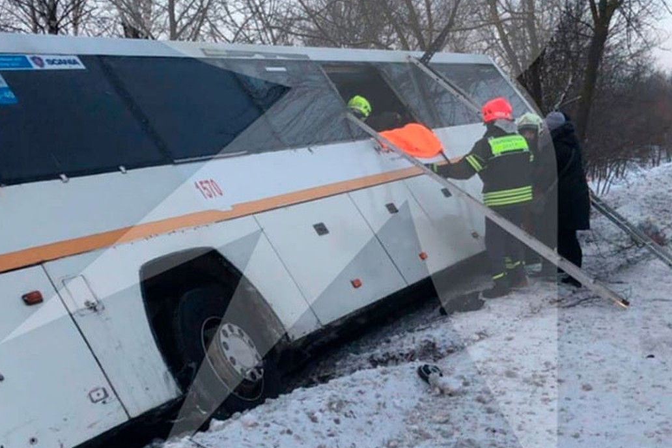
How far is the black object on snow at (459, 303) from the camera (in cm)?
733.2
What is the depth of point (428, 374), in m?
5.180
